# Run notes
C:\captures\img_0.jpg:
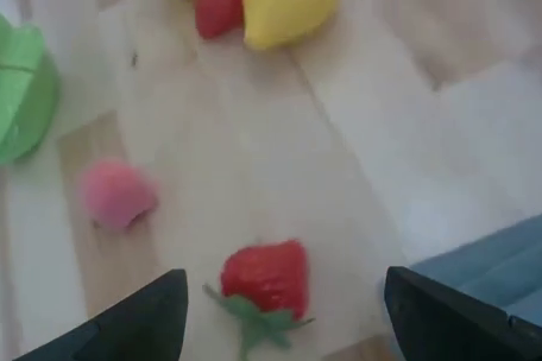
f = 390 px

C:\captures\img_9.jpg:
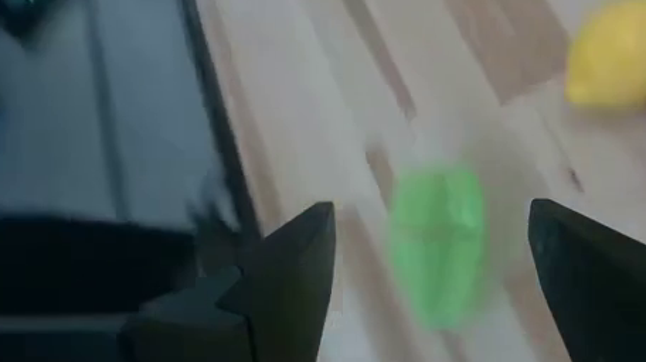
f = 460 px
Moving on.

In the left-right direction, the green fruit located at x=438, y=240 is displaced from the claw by 0.012m to the right.
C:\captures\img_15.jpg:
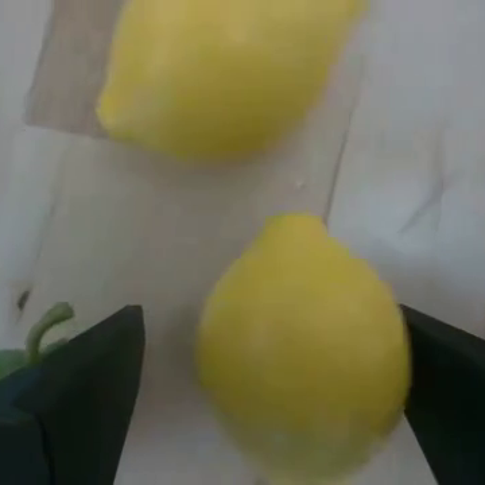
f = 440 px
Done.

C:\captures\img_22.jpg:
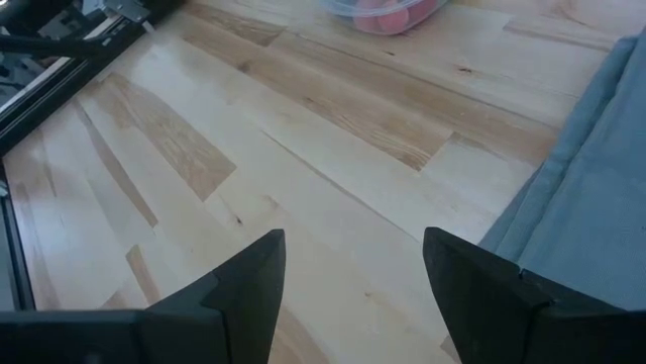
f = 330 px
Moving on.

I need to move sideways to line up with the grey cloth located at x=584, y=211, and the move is 0.138m to the right.
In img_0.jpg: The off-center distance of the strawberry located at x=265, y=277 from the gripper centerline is 0.006m to the left.
